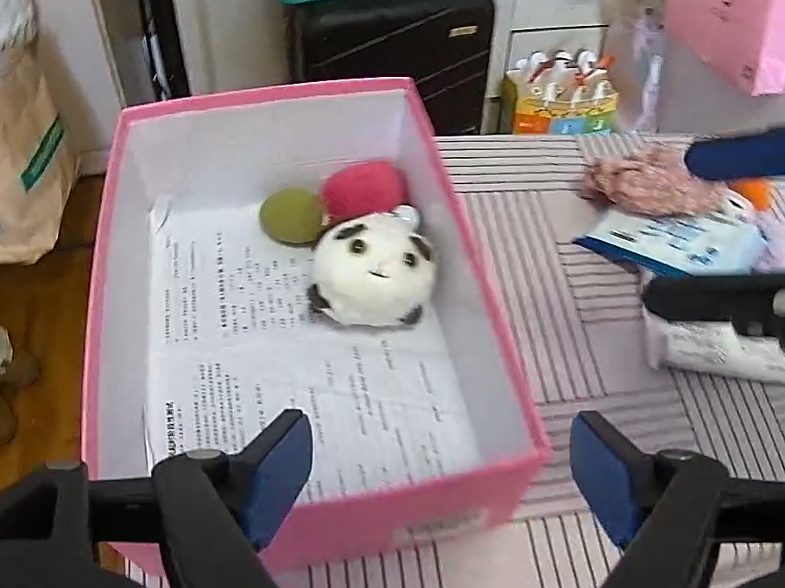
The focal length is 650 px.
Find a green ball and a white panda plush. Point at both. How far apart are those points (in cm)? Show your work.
Green ball: at (291, 217), depth ≈ 45.0 cm
White panda plush: at (371, 277), depth ≈ 37.2 cm
Offset in the image plane ≈ 7.8 cm
Depth offset = 45.0 − 37.2 = 7.8 cm
Straight-line distance = √(offset in the image plane² + depth offset²) = √(7.8² + 7.8²) = 11.0 cm
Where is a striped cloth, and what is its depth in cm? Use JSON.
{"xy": [674, 433], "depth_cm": 39.4}
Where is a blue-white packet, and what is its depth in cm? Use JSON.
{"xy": [678, 247], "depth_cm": 45.3}
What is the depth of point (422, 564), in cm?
33.0
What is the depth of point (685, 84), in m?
1.285
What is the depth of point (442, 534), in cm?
32.1
